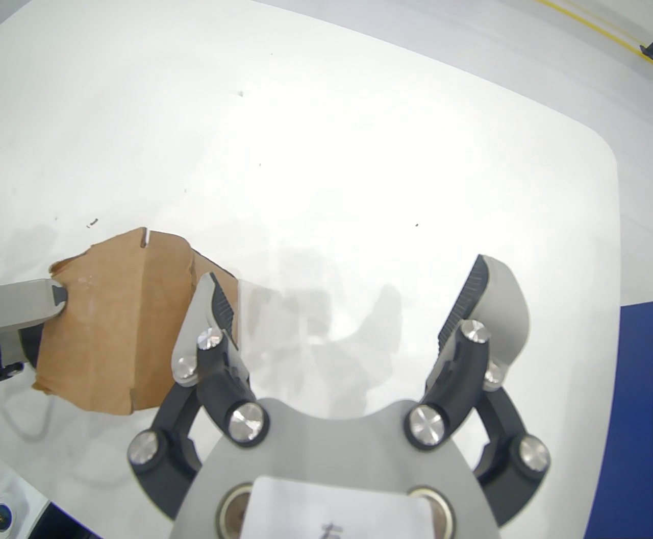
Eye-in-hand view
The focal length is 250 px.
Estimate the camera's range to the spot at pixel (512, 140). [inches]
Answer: 11.4in from the camera.
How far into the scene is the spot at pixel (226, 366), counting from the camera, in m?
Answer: The depth is 0.075m.
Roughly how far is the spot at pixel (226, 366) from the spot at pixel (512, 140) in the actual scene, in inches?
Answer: roughly 14.6in
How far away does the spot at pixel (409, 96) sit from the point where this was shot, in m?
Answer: Around 0.299m.
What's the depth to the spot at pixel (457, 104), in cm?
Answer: Depth: 30.2cm.
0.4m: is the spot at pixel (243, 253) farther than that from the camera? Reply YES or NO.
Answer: NO
